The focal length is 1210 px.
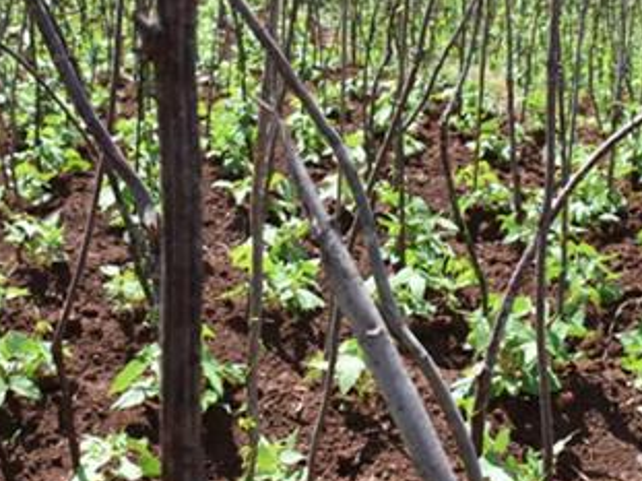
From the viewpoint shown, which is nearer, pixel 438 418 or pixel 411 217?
pixel 438 418

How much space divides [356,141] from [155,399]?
2524mm

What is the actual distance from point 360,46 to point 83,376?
5576 millimetres

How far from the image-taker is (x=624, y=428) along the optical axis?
3.25m

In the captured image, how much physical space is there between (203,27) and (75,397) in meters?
6.53

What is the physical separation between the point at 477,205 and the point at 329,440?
6.61 ft

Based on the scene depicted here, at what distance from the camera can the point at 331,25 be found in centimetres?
1095

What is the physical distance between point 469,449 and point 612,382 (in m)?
2.32

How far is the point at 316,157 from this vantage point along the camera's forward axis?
17.9 feet

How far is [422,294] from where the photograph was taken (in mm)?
3633

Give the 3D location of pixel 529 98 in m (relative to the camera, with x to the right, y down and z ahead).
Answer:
(1.22, -0.84, 7.03)

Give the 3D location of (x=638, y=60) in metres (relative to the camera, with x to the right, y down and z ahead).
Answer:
(2.91, -1.64, 10.89)

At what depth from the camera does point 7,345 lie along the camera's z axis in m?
3.21

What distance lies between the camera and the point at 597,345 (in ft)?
12.1

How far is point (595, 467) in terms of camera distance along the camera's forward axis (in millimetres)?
3099

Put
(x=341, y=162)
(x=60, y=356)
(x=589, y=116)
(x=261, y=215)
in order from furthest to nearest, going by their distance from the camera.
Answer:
(x=589, y=116) > (x=60, y=356) > (x=261, y=215) > (x=341, y=162)

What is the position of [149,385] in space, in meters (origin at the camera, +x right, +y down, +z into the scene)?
(-0.42, 0.35, 2.99)

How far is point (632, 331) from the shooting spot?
369cm

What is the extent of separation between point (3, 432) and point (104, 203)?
1532mm

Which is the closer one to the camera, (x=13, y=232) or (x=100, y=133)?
(x=100, y=133)

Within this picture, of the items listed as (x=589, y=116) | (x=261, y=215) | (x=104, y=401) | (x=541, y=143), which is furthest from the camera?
(x=589, y=116)

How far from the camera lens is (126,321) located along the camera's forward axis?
381cm

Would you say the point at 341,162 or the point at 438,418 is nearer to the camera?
the point at 341,162
